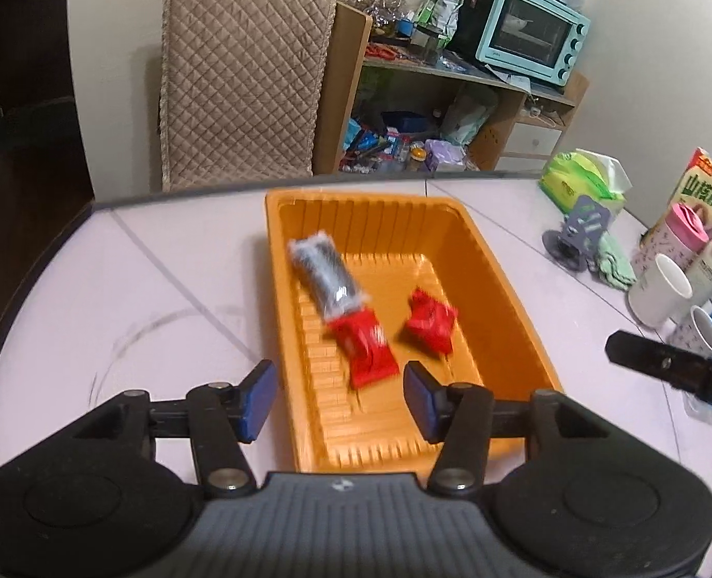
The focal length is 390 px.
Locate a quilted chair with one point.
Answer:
(244, 82)

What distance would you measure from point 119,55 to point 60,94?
174.2cm

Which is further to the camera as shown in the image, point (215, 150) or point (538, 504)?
point (215, 150)

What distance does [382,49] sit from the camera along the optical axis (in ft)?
2.753

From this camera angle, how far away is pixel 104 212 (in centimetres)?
37.7

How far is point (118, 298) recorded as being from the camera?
315 millimetres

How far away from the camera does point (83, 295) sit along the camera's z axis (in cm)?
30.5

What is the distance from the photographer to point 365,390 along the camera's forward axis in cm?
31.5

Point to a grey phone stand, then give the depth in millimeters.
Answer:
(581, 228), 471 millimeters

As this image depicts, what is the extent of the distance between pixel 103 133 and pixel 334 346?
1.181 m

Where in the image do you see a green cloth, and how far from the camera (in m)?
(612, 263), 0.483 m

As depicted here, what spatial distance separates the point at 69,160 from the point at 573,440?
2.213 m

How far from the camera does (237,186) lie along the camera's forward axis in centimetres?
45.4

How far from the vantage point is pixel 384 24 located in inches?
34.30

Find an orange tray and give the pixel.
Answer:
(506, 289)

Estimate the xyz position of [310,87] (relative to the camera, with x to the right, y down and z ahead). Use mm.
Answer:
(-119, -536, 924)

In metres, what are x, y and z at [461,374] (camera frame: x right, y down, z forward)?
(0.098, 0.080, 0.345)

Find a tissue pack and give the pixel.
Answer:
(585, 177)

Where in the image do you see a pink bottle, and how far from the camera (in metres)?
(672, 236), 0.460 metres

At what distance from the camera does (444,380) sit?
336 mm

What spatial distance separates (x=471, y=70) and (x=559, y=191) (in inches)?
21.96

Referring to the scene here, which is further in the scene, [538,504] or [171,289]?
[171,289]
